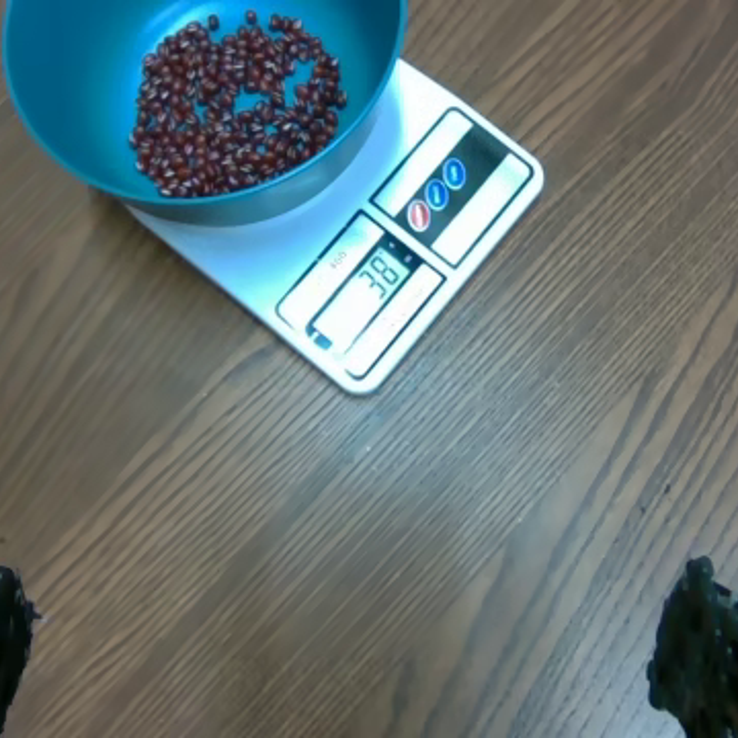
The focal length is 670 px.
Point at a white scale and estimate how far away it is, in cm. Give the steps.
Location: (347, 269)
Edges: (248, 308), (435, 83)
Size in the image = sqrt((435 - 248)**2 + (308 - 83)**2) = 293 px
True size ~ 15.1 cm
Distance from the camera = focal length * true size / size in the image = 670 * 15.1 / 293 = 34.5 cm
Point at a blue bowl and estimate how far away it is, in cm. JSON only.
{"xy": [78, 42], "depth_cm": 30.8}
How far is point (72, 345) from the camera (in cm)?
35.2
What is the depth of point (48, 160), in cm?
37.5
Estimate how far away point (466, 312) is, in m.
0.340
